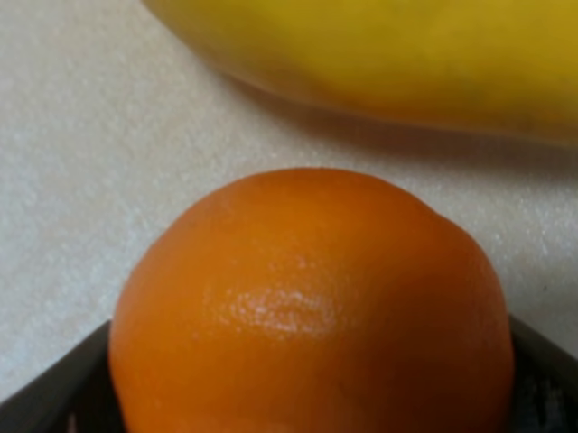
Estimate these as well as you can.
What's the camera depth reading for the spot at (84, 167), in cm? Digits only.
10.9
Tell me the distance between the camera and the spot at (14, 165). Use cm. Digits only.
10.9
What's the range from the camera to the spot at (104, 136), in cm? Digits only.
10.7
Estimate how far from the lens the spot at (8, 105) is. Use cm. Digits only.
10.6
